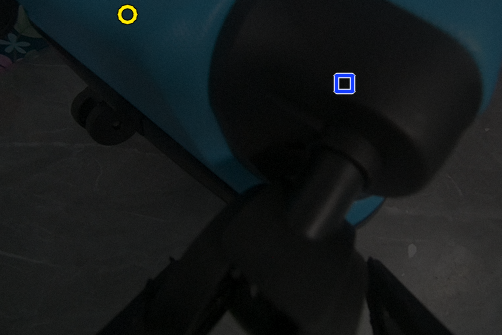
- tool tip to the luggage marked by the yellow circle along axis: 19 mm.
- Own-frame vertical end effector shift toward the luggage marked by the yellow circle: Up.
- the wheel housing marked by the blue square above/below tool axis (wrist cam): Up: 76 mm.
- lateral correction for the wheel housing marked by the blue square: Right.
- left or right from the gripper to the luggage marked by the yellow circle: Left.
